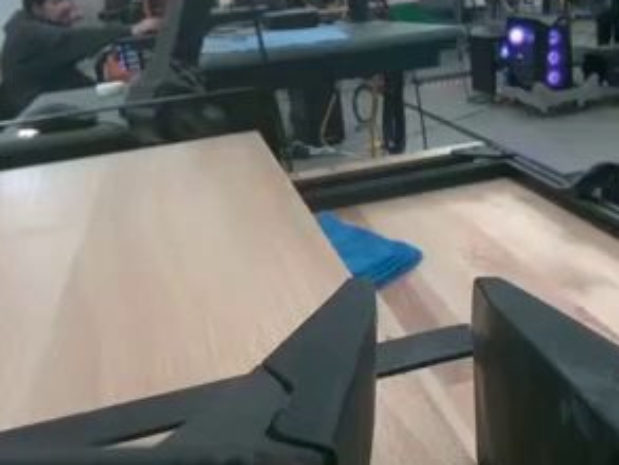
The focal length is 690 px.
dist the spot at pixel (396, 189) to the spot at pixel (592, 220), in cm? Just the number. 23.4
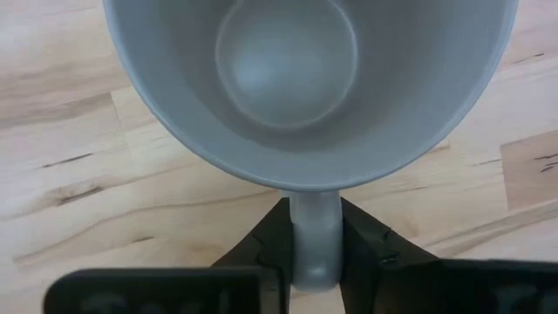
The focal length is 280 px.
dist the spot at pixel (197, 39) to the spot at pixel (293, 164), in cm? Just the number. 7.1
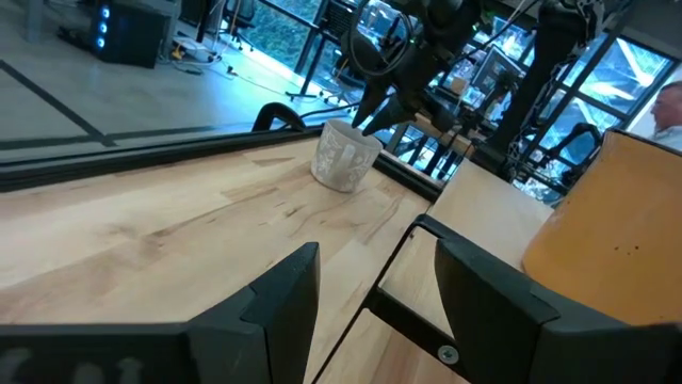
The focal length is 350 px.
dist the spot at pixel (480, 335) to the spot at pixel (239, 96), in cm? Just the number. 344.4
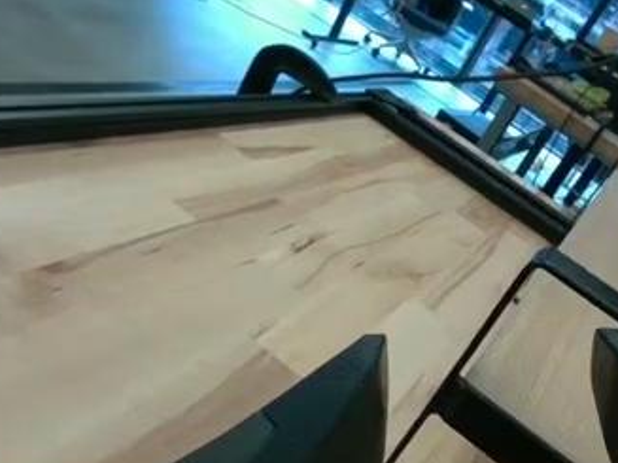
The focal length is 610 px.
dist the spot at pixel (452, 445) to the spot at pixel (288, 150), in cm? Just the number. 32.7
